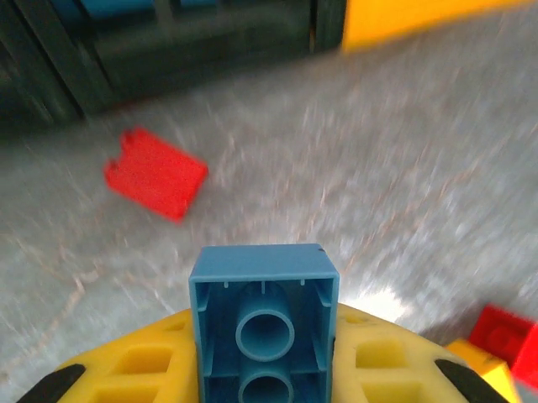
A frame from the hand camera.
**Question:** If the blue lego brick @ (x=264, y=300) and the red lego @ (x=154, y=174) were towed in a line straight toward the camera, would the blue lego brick @ (x=264, y=300) be in front?
[A] yes
[B] no
**Answer:** [A] yes

**Question:** If the blue lego brick @ (x=264, y=300) were slid straight toward the red lego @ (x=154, y=174), would it move right or left across the image?
[A] left
[B] right
**Answer:** [A] left

**Question:** After turning this image a quarter turn counterclockwise, is the red lego @ (x=154, y=174) above or below the blue lego brick @ (x=264, y=300)?
[A] above
[B] below
**Answer:** [B] below

**Question:** If this photo were converted to a disparity image with closer points shown lighter, which would be darker, the blue lego brick @ (x=264, y=300) or the red lego @ (x=154, y=174)?
[A] the red lego
[B] the blue lego brick
**Answer:** [A] the red lego

